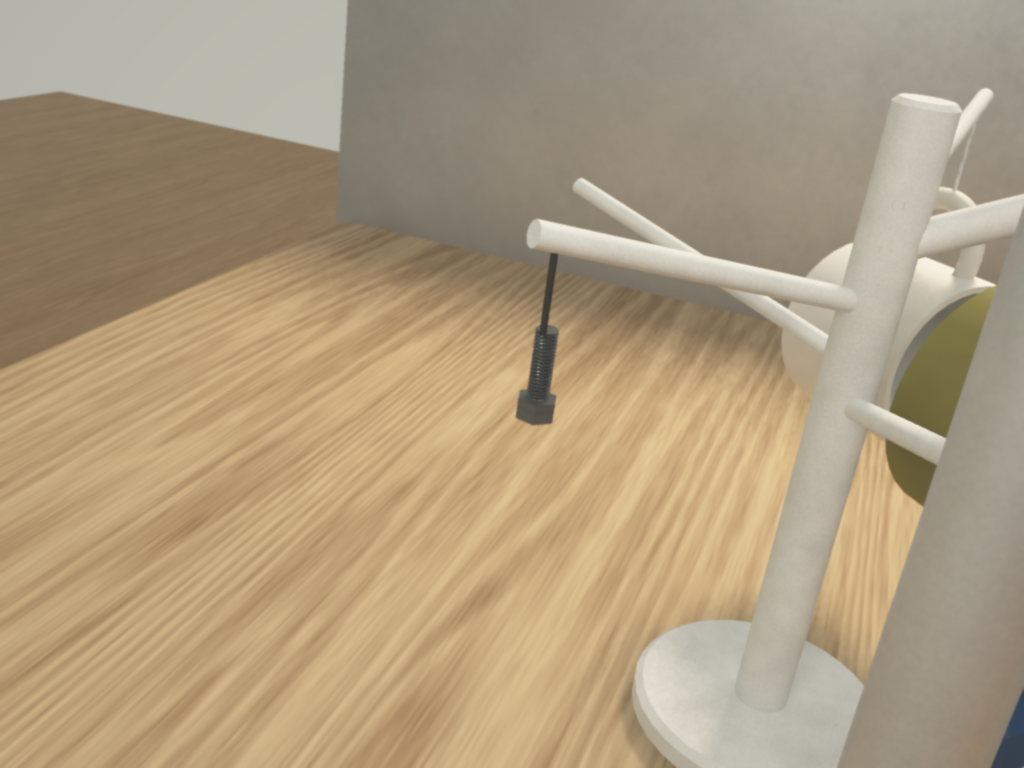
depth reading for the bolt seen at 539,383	346mm.
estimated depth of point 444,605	519mm.
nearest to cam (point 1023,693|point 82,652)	Point 1023,693.
